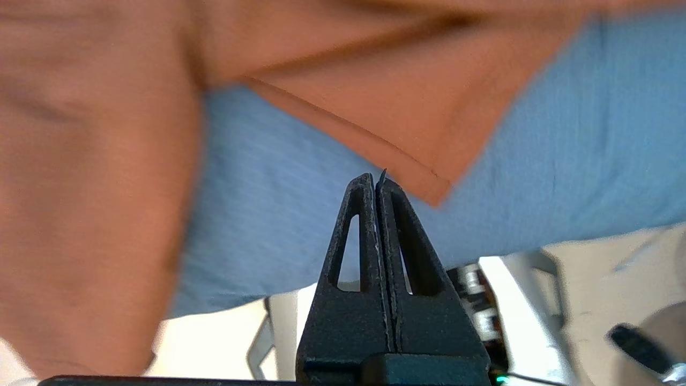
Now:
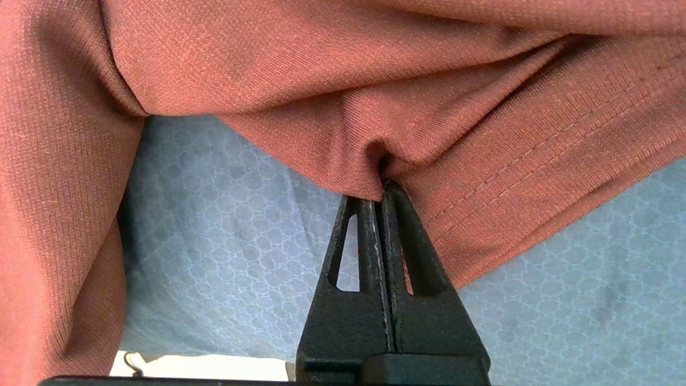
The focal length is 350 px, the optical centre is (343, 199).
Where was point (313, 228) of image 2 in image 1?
[326, 175]
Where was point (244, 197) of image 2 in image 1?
[277, 160]
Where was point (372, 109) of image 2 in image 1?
[368, 91]
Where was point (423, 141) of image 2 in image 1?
[395, 108]
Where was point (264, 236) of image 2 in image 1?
[292, 186]
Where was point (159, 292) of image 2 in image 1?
[208, 245]
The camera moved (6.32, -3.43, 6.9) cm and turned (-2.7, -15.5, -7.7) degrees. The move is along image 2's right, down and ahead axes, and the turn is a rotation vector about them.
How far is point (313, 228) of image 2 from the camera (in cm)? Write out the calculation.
In image 1: (326, 175)
Lens distortion: small
With the camera's turn undone = (326, 175) rotated by (2.7, 15.5, 7.7) degrees = (427, 162)
Disparity in x = 427 − 313 = 114 px
Pixels from centre = 427 − 343 = 84 px
Depth = (focal length × move right − pixels from centre × move ahead) / disparity = (350 × 6.32 − 84 × 6.9) / 114 = (2212 − 579.6) / 114 = 1632.4 / 114 = 14.3 cm
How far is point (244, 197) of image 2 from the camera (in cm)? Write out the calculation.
In image 1: (277, 160)
Lens distortion: small
With the camera's turn undone = (277, 160) rotated by (2.7, 15.5, 7.7) degrees = (379, 142)
Disparity in x = 379 − 244 = 135 px
Pixels from centre = 379 − 343 = 36 px
Depth = (focal length × move right − pixels from centre × move ahead) / disparity = (350 × 6.32 − 36 × 6.9) / 135 = (2212 − 248.4) / 135 = 1963.6 / 135 = 14.5 cm
